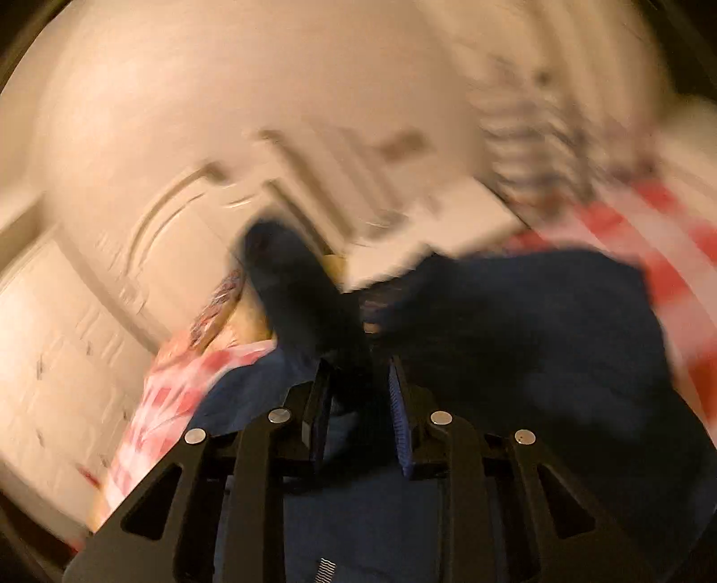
* **camera range to the spot at <164, 173>:** 940 millimetres
* **measured depth of the spot at <222, 233>:** 1072 millimetres
* **depth to the spot at <386, 141>:** 838 millimetres
* **viewer distance to the spot at <297, 424>:** 78 millimetres
* **d(the spot at <222, 233>, the spot at <164, 173>):** 437 millimetres
* **true distance the spot at <297, 424> to the spot at <523, 270>:** 228 millimetres
